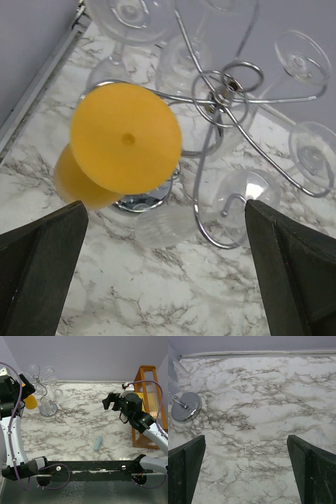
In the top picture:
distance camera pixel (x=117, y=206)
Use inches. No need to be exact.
19 in
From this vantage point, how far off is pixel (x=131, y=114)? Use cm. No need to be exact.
19 cm
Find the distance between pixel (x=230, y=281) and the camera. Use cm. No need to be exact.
54 cm
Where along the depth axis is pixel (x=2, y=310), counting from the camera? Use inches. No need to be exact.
3 in
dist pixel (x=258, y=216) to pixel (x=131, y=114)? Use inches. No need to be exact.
4 in
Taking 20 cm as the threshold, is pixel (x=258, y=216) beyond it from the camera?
no
